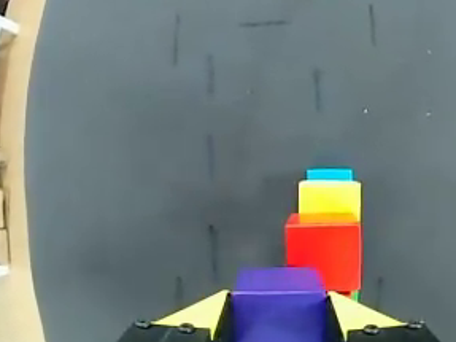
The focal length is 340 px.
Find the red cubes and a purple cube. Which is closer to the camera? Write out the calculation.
Red cubes: at (323, 250), depth ~ 13.1 cm
Purple cube: at (278, 318), depth ~ 10.3 cm
Compare the depths: 10.3 < 13.1
Closer to the camera: purple cube
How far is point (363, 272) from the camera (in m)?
0.24
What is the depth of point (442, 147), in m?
0.24
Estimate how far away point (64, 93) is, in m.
0.27
